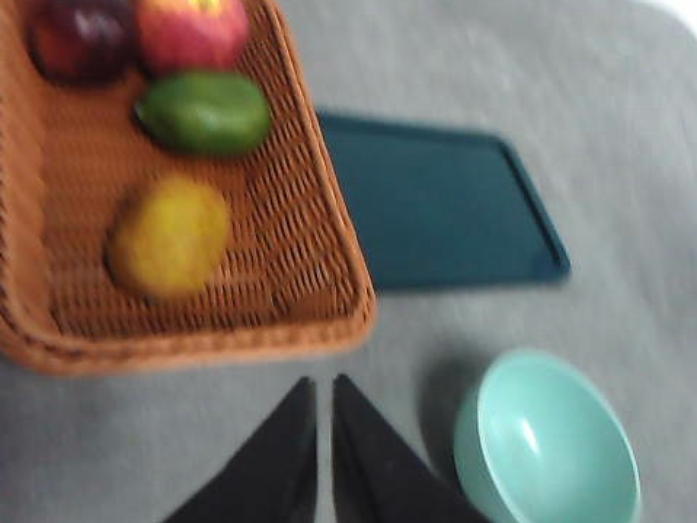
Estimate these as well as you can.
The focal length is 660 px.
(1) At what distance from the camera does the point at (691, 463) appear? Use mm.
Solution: Looks like 538 mm.
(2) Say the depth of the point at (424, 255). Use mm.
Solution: Roughly 499 mm.
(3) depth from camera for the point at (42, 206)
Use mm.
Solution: The depth is 354 mm.
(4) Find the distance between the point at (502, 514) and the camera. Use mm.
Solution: Its depth is about 371 mm.
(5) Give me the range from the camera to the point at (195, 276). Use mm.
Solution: The camera is 339 mm from the point at (195, 276).
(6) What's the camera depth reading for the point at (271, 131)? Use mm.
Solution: Looks like 433 mm.
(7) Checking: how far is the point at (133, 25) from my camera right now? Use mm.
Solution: Somewhere near 388 mm.
